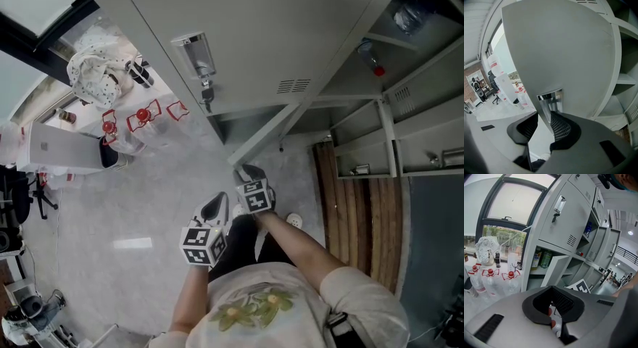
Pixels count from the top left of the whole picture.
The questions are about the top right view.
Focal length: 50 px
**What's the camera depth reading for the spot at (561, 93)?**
3.6 inches

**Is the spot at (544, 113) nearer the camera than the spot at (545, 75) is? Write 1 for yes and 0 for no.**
0

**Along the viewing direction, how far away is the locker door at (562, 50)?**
2.5 inches

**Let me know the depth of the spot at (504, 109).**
41.1 inches

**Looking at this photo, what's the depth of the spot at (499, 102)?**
51.0 inches

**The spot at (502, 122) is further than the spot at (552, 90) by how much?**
25.0 inches

